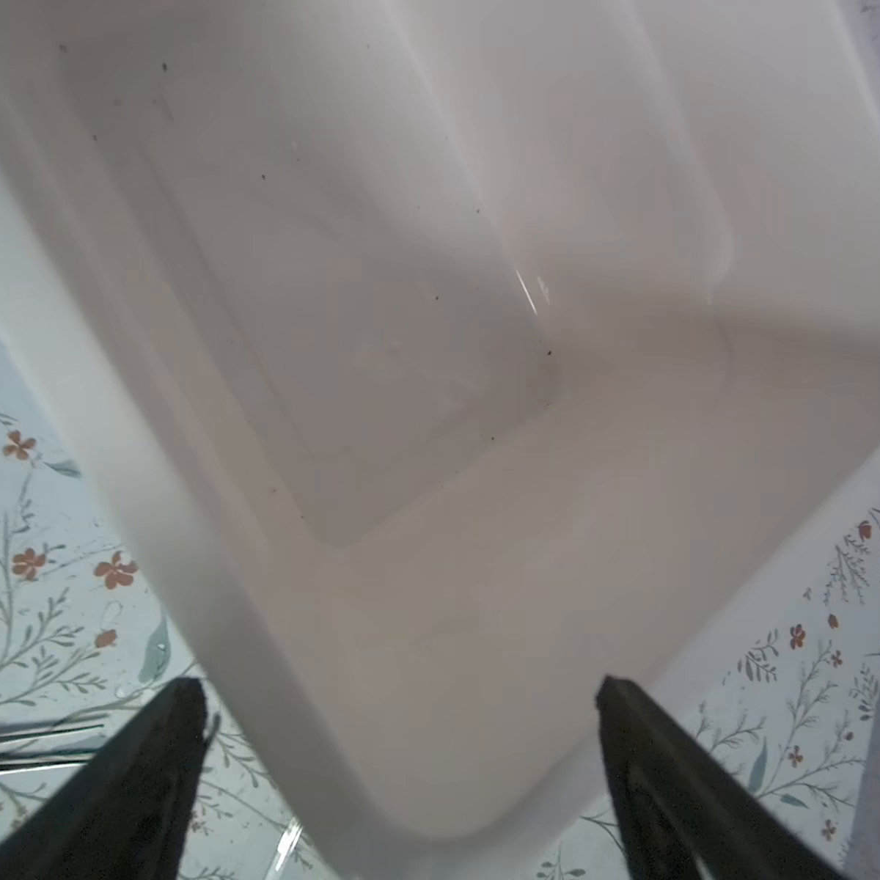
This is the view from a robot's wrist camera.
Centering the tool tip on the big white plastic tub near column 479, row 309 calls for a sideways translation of 4.8 cm to the right.
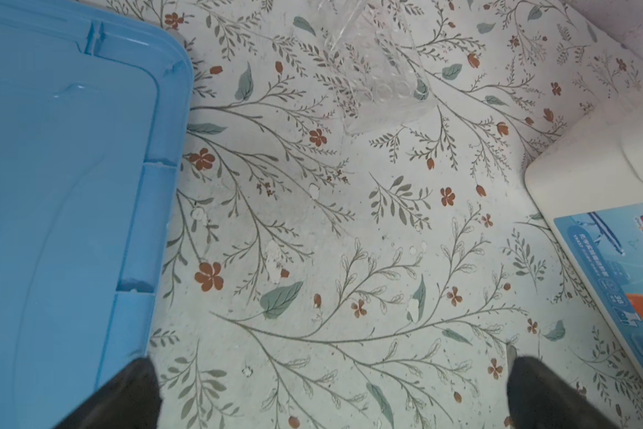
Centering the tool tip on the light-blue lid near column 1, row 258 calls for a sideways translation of 18.4 cm to the left.
